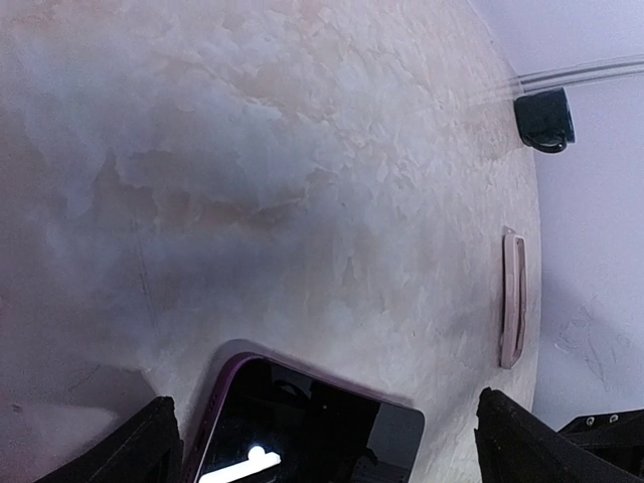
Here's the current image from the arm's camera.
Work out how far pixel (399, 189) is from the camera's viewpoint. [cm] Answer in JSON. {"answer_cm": 19.9}
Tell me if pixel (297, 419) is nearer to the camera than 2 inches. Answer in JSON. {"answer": false}
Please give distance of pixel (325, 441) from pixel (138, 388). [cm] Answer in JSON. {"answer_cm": 8.5}
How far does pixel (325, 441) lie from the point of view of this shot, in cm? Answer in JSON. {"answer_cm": 13.8}
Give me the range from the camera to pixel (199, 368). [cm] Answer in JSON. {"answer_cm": 10.7}
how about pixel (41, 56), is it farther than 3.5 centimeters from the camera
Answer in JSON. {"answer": true}
